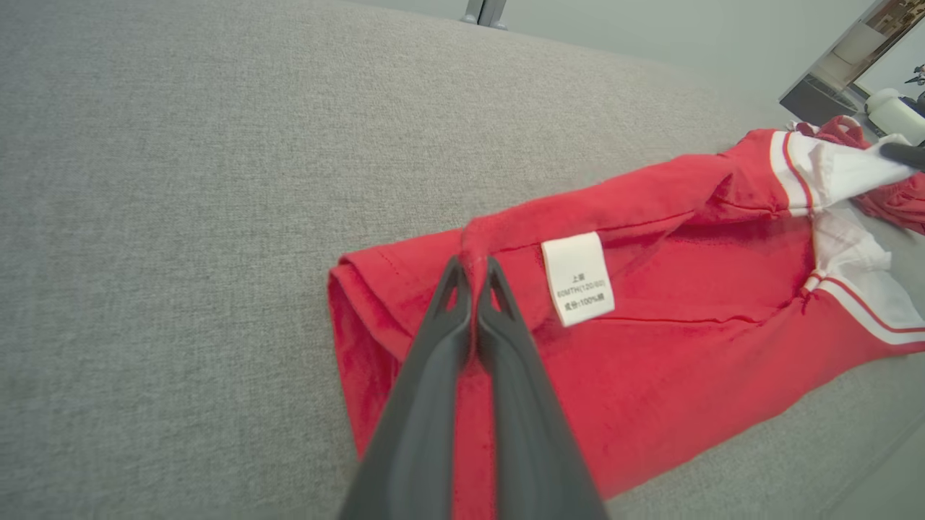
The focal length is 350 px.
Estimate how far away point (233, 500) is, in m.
0.106
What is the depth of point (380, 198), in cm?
18.0
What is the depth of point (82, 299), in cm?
12.0
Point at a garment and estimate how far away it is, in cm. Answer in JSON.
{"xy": [762, 302], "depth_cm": 22.3}
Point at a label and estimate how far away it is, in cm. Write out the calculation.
Pixel: (573, 255)
Endpoints: (568, 237), (588, 319)
Size in the image = √((588 − 568)² + (319 − 237)²) = 84 px
Actual size ≈ 3.1 cm
Distance from the camera = focal length × actual size ÷ size in the image = 350 × 3.1 ÷ 84 = 12.9 cm
